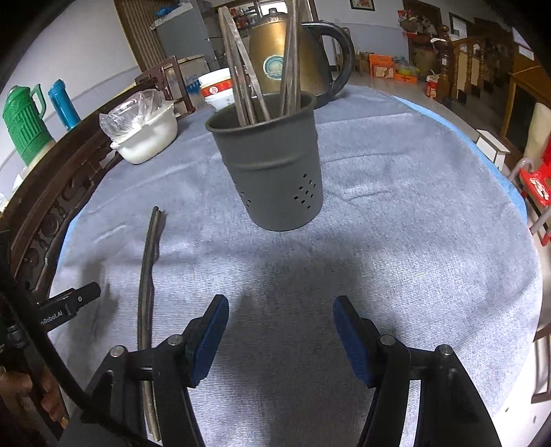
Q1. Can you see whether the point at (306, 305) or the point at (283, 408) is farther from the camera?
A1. The point at (306, 305) is further.

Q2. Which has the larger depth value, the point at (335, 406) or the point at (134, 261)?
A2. The farther one is the point at (134, 261).

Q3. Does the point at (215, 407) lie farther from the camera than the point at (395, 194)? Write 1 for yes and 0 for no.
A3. 0

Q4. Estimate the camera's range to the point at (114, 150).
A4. Depth: 48.8 cm.

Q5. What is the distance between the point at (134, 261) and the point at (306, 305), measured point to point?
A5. Around 20.3 cm.

